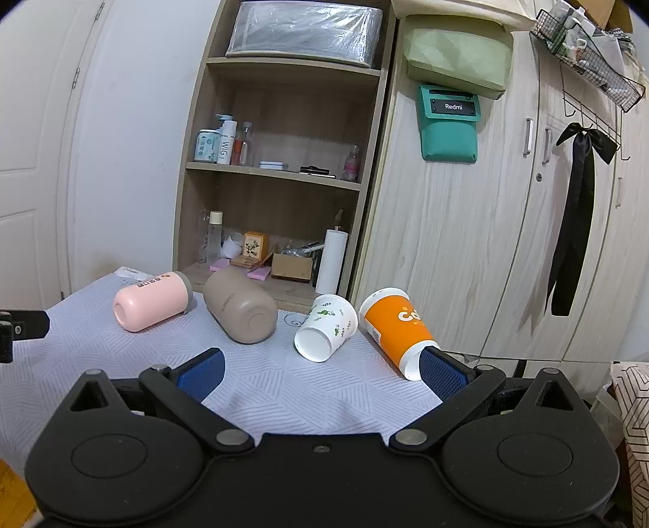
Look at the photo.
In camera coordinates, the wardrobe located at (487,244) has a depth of 25.4 in.
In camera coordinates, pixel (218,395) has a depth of 11.0 in.
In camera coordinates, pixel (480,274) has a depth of 26.4 in.
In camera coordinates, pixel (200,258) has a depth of 36.0 in.
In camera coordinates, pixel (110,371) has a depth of 10.2 in.
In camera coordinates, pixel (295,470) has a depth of 1.8 in.
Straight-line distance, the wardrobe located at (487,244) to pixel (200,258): 32.7 in.
